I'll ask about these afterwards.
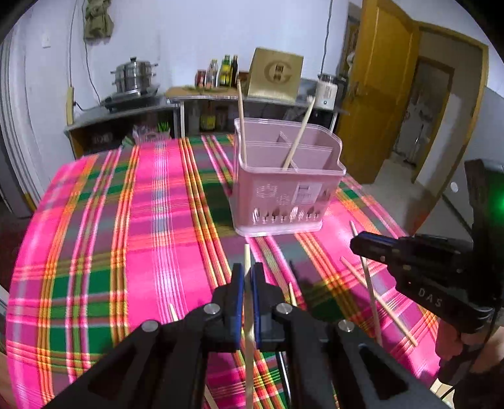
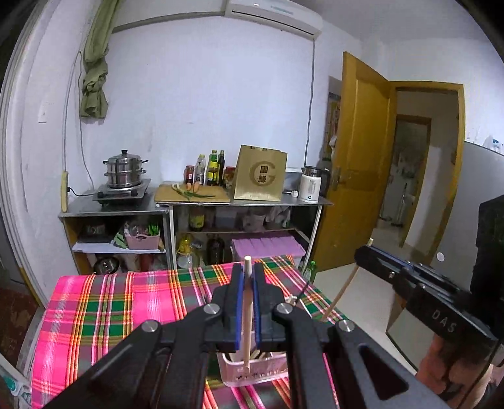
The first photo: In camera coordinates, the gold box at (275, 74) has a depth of 0.958 m.
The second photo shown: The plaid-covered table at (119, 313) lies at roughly 0.345 m from the camera.
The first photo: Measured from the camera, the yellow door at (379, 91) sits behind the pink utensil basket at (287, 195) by 0.944 m.
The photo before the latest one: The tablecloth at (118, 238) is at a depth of 0.246 m.
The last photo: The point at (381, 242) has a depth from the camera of 2.496 m.
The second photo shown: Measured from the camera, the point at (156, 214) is 1.085 m away.
